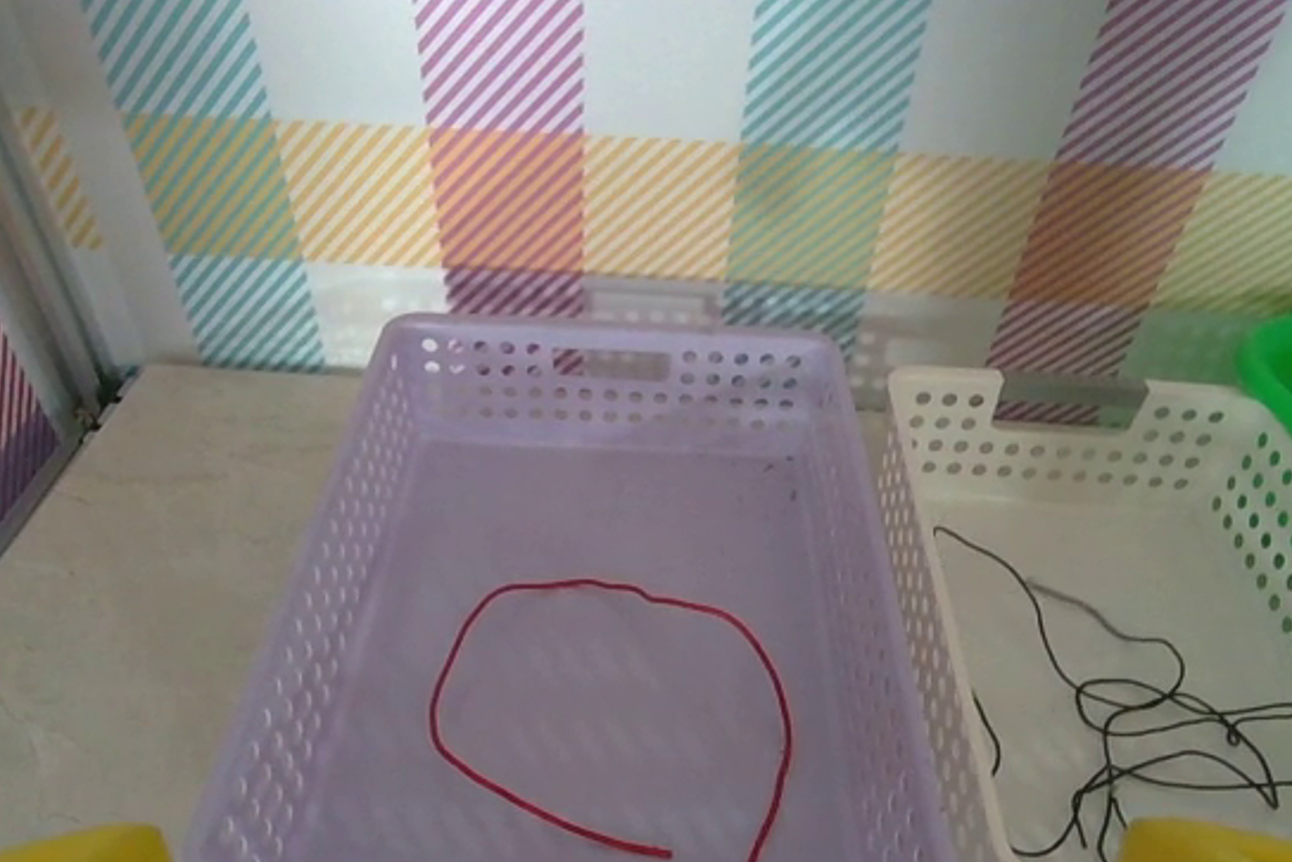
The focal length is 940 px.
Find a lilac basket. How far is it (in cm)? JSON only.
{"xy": [682, 464], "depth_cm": 56.5}
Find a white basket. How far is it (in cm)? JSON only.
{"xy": [1188, 523], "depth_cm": 53.8}
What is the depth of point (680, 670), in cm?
45.6
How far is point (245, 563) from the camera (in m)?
0.499
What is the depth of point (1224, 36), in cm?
46.8
